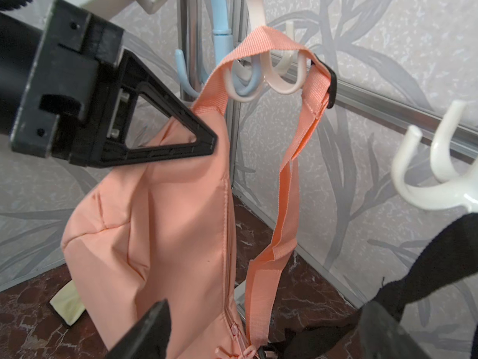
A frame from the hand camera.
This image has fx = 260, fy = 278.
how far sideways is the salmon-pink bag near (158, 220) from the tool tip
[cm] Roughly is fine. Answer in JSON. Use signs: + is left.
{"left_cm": 9}

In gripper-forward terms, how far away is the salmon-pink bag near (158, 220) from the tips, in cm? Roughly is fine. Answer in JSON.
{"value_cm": 11}

